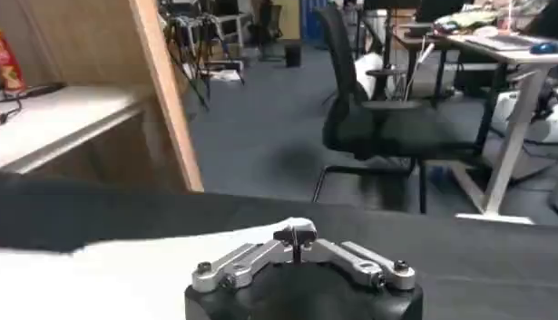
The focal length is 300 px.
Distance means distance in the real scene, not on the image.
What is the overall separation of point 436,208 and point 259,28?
5.64 metres

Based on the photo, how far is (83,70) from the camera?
1294 mm

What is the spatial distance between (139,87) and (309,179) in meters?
1.25

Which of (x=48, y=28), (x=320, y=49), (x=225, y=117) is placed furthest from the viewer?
(x=320, y=49)

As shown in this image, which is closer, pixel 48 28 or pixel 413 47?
pixel 48 28

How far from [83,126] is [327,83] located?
3665mm

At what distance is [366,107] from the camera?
119.2 centimetres

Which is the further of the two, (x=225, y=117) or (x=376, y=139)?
(x=225, y=117)

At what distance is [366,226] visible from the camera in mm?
346

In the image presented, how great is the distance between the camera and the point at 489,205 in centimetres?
140.8

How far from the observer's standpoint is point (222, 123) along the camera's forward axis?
300.9 centimetres

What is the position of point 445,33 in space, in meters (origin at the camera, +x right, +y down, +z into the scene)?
(0.946, -0.722, 1.673)

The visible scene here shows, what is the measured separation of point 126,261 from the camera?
30.6cm

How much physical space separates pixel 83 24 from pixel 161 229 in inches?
49.10

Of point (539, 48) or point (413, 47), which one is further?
point (413, 47)

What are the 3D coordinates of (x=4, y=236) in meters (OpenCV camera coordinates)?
(-0.350, 0.097, 0.372)

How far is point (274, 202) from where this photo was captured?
0.40m

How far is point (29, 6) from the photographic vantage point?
3.868 ft

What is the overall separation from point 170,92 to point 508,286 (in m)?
1.03

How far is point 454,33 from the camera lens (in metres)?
1.63

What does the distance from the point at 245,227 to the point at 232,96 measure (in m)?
3.60

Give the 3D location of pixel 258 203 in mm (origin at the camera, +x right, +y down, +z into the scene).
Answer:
(-28, 58, 398)

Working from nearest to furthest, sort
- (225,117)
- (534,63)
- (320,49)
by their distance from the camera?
(534,63) → (225,117) → (320,49)
